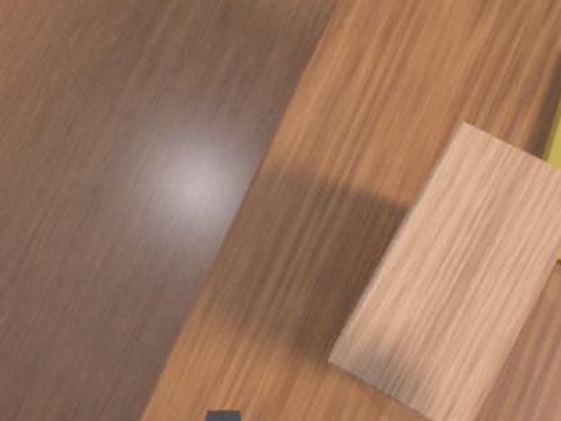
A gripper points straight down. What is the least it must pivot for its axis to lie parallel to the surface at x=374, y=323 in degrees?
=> 90°
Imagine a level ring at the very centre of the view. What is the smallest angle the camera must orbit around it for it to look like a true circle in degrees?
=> 14°
